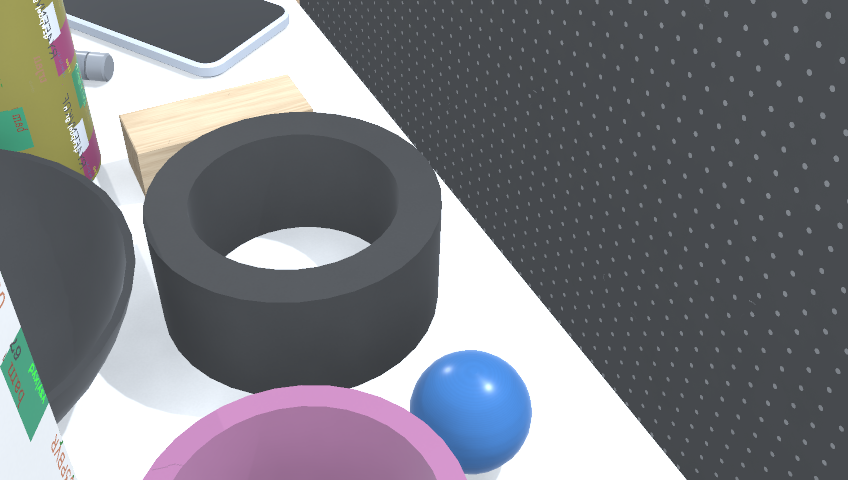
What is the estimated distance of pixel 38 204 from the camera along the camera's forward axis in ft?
1.21

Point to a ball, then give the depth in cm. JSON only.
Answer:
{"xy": [474, 408], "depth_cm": 30.2}

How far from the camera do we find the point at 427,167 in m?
0.37

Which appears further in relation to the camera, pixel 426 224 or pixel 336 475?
pixel 426 224

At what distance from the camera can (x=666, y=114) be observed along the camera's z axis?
756mm

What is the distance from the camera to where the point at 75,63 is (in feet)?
1.31

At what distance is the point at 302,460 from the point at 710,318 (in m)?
0.55

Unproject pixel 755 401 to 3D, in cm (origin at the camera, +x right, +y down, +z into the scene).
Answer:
(25.5, 12.4, 75.9)

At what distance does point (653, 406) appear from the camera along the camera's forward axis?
0.90 metres

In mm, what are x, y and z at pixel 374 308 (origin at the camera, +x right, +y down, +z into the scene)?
(-17, 23, 332)

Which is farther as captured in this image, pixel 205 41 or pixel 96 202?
pixel 205 41

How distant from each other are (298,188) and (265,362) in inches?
3.57

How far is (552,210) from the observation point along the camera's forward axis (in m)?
0.97

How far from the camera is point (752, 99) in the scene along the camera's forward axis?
665 mm

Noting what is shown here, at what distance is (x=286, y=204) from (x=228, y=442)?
143mm

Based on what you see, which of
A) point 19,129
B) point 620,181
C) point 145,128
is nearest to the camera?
point 19,129

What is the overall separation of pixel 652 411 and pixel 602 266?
140mm

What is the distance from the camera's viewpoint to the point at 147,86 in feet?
1.61
